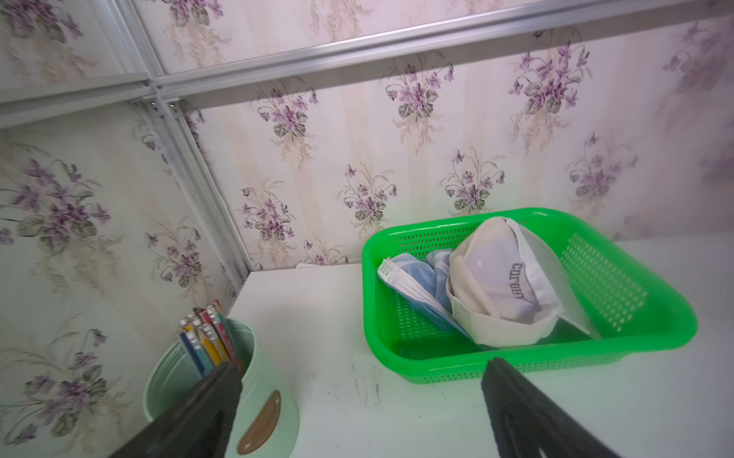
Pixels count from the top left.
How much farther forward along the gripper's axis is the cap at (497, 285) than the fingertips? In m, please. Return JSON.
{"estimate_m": 0.268}

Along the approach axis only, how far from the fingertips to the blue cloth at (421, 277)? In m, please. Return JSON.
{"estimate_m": 0.272}

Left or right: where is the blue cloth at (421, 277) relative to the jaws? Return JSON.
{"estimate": "right"}

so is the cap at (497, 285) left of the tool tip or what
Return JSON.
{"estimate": false}

